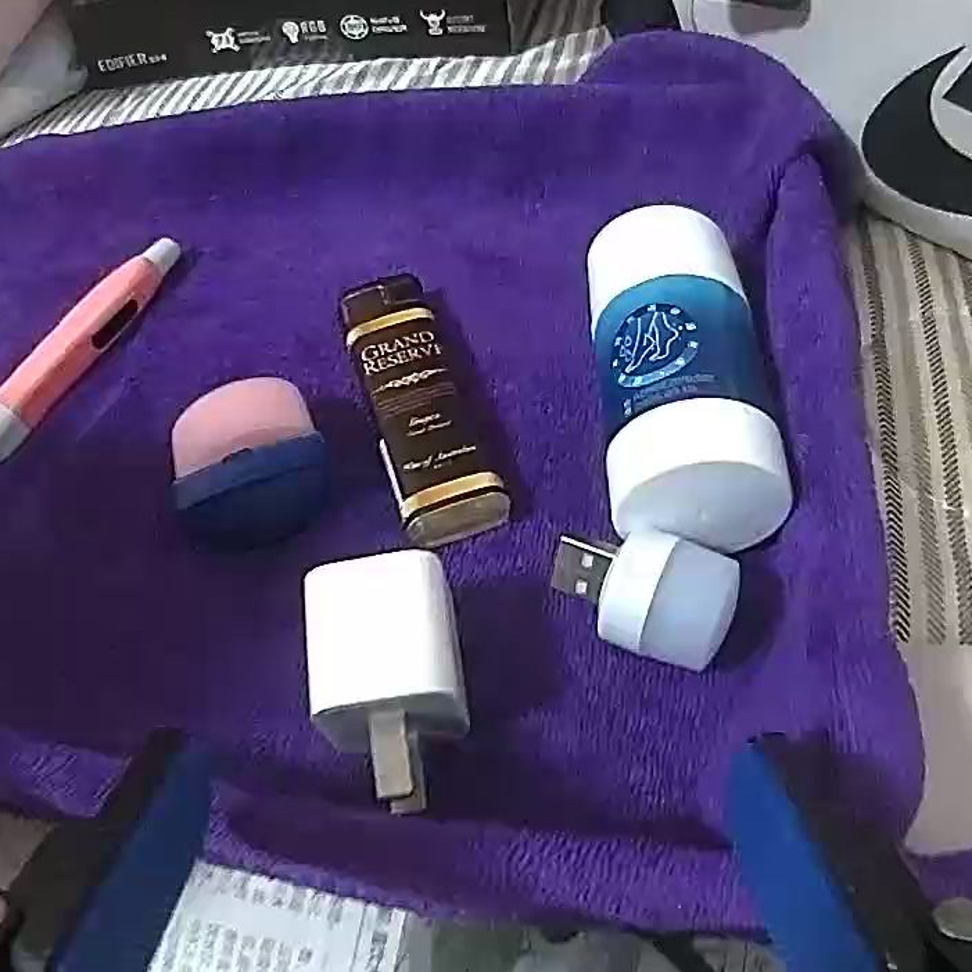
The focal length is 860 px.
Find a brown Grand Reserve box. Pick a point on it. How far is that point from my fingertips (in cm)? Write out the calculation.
Where the fingertips would meet: at (478, 756), depth ≈ 12.9 cm
Brown Grand Reserve box: at (427, 411), depth ≈ 19.3 cm
Forward = object depth − fingertip depth = 19.3 − 12.9 = 6.4 cm
Right of the fingertips ≈ -1.1 cm
Down from the fingertips ≈ -6.1 cm
Distance = √(forward² + right² + down²) = √(6.4² + (-1.1)² + (-6.1)²) = 8.9 cm
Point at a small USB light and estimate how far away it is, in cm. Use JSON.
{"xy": [663, 598], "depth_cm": 14.9}
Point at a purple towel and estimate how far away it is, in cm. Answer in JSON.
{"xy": [122, 660], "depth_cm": 18.0}
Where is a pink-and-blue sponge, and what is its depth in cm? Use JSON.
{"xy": [247, 466], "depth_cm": 18.1}
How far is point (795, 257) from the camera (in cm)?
18.1
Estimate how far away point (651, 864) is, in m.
0.11
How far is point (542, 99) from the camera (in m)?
0.23
